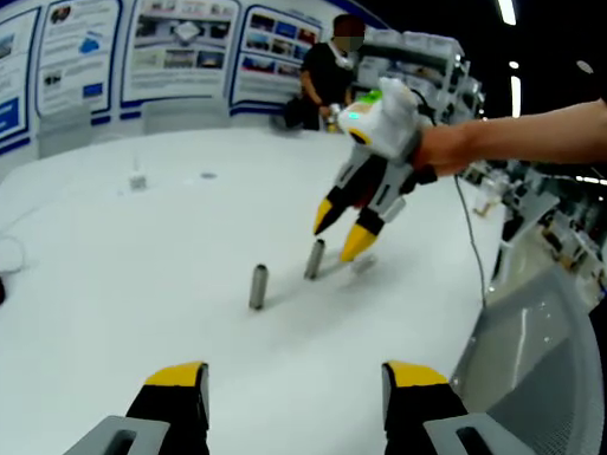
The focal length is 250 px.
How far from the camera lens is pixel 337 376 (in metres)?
0.208

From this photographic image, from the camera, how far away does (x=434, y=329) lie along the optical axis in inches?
11.08

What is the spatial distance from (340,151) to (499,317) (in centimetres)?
92.3

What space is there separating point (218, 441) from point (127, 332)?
0.140 metres

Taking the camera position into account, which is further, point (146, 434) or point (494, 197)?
point (494, 197)

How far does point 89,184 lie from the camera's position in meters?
0.424

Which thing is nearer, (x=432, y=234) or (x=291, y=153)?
(x=432, y=234)

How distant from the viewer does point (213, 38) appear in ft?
5.291

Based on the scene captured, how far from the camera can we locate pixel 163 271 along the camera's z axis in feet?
0.902

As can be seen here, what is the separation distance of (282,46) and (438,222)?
7.865 feet

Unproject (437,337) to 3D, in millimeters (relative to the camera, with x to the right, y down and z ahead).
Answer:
(175, 137, 269)

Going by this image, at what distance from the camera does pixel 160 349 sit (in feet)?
0.617

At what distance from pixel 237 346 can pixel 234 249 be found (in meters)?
0.156

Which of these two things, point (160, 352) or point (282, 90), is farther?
point (282, 90)

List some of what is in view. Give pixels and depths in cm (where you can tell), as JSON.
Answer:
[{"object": "grey mesh chair", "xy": [536, 350]}, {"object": "spring", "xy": [259, 286], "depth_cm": 24.1}, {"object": "bare metal pin", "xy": [315, 260], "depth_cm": 30.6}]

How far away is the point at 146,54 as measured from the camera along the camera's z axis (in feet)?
4.360

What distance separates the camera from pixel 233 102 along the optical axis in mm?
2132

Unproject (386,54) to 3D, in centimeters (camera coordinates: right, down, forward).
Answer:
(97.5, -202.2, 230.6)
